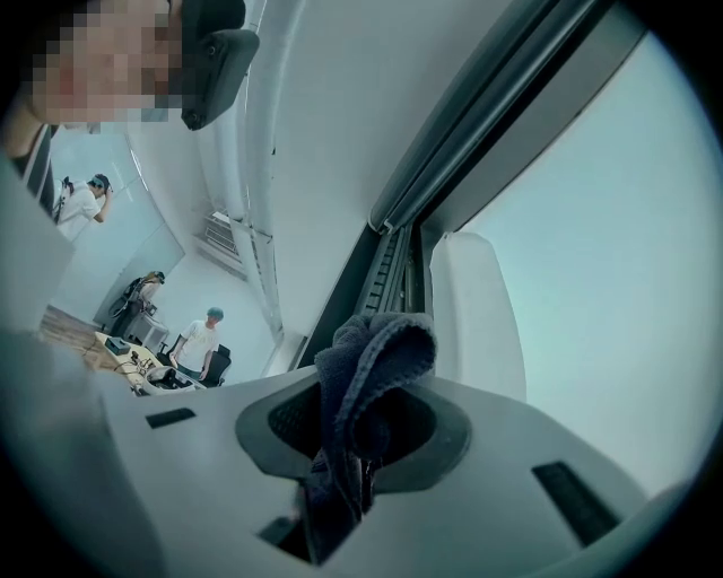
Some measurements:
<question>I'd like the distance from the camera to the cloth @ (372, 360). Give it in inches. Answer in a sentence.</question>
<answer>In this image, the depth of the cloth @ (372, 360) is roughly 2.9in.</answer>
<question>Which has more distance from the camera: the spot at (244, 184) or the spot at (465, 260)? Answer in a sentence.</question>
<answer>Comparing the spot at (465, 260) with the spot at (244, 184), the object at greater depth is the spot at (244, 184).</answer>
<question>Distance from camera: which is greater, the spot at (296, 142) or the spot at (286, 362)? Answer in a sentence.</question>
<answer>Comparing the spot at (296, 142) with the spot at (286, 362), the object at greater depth is the spot at (286, 362).</answer>
